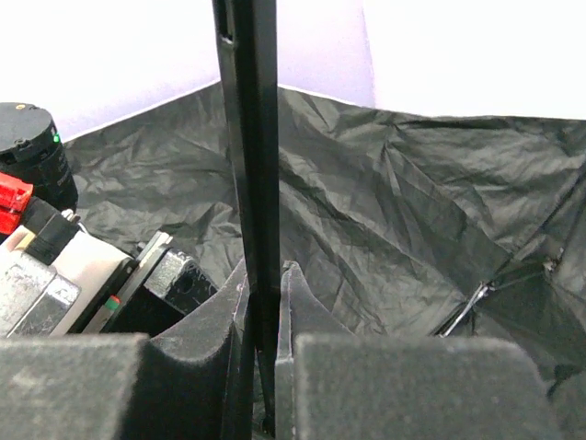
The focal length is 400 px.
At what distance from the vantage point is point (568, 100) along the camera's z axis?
0.381 meters

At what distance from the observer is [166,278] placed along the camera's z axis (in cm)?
17.0

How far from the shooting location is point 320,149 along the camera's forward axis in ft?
1.651

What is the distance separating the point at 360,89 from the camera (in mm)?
692

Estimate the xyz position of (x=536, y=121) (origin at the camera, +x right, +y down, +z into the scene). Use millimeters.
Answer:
(243, -98, 399)

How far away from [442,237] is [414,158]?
3.78 inches

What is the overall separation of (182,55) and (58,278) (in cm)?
48.5

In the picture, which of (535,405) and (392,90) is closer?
(535,405)

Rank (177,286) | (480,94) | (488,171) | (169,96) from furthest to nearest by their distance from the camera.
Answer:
(169,96) → (480,94) → (488,171) → (177,286)

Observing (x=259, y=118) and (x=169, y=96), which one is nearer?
(x=259, y=118)

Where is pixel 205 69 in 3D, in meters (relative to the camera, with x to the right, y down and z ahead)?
(-0.124, -0.212, 0.559)

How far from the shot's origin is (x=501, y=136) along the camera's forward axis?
0.418m

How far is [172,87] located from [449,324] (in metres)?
0.460

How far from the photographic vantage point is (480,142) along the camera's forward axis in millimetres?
429

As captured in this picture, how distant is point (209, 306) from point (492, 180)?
401 mm

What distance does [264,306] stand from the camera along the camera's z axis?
101mm

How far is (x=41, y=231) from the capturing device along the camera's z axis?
0.120 meters
